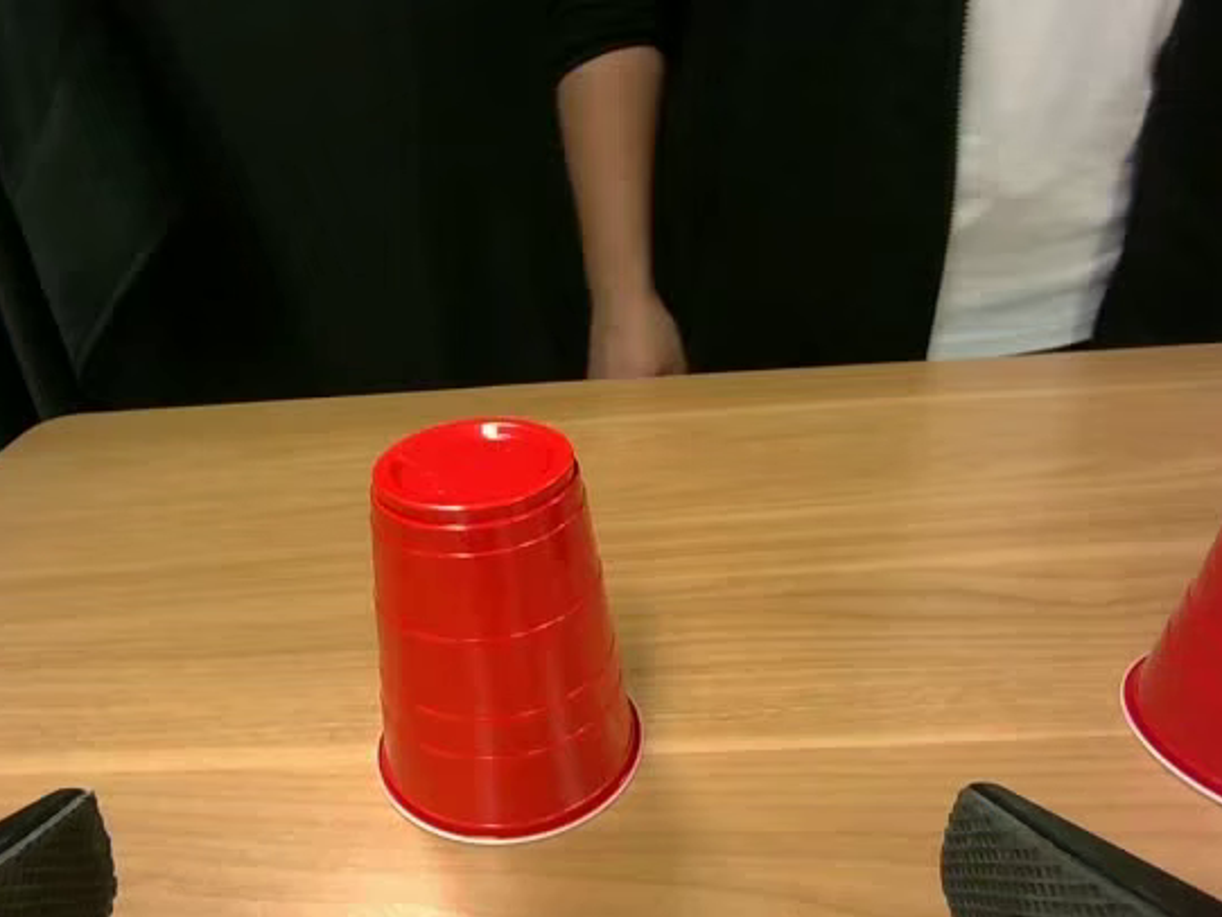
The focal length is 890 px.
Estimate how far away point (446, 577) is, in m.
0.247
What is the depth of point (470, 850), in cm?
28.1
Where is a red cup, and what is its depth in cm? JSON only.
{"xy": [513, 728], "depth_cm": 26.8}
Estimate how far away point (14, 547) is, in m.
0.479
